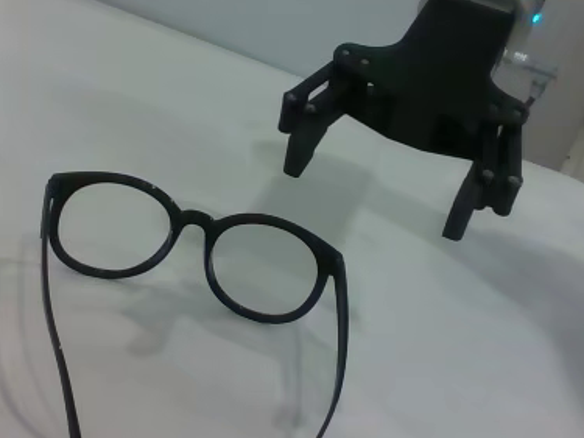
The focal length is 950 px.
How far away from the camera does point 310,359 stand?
1.511 ft

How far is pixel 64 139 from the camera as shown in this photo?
598 mm

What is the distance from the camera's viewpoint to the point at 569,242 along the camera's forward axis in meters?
0.729

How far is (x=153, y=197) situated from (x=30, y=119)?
0.425 ft

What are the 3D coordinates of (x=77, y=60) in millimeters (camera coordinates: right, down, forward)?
(-172, -127, 749)

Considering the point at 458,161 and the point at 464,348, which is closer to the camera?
the point at 464,348

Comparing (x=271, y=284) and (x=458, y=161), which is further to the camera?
(x=458, y=161)

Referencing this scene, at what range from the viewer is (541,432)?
1.544ft

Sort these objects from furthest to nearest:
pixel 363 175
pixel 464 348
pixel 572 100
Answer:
pixel 572 100
pixel 363 175
pixel 464 348

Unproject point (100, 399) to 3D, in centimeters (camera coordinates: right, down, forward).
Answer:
(-7.7, 7.3, 38.0)

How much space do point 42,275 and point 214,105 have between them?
13.10 inches

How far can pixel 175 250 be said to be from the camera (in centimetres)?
51.4

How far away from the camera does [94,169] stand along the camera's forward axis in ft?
1.882

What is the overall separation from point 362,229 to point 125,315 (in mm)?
225

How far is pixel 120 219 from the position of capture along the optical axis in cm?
52.6

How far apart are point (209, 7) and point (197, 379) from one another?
565mm

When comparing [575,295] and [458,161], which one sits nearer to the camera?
[575,295]

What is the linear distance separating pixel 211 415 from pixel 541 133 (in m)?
1.757

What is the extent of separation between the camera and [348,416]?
428 millimetres

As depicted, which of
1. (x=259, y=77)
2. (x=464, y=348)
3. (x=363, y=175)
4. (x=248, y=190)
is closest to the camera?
(x=464, y=348)

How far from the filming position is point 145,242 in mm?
511

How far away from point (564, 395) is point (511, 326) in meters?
0.062

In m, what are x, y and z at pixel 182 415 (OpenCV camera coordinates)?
(-0.045, 0.080, 0.389)
